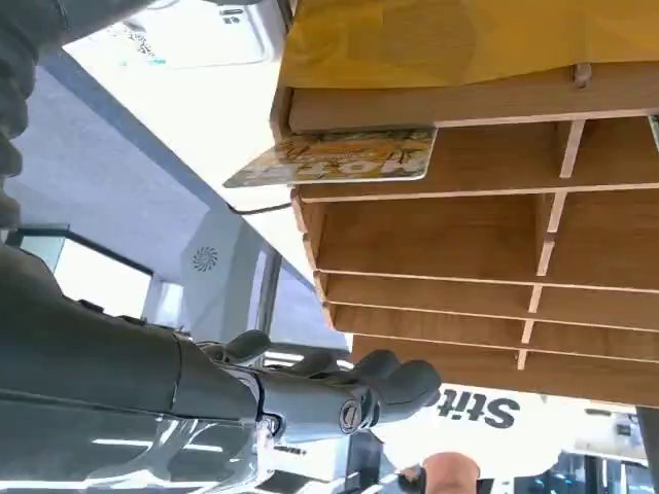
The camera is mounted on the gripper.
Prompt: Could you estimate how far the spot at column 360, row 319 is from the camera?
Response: 9.1 inches

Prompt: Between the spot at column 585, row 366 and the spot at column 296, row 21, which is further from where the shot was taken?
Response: the spot at column 585, row 366

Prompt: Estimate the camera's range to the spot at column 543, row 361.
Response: 8.6 inches

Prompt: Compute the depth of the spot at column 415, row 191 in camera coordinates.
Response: 6.1 inches

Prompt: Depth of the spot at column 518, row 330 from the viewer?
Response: 8.2 inches

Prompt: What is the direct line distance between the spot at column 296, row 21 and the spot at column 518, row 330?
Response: 6.4 inches

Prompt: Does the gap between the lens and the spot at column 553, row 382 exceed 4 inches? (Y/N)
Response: Y

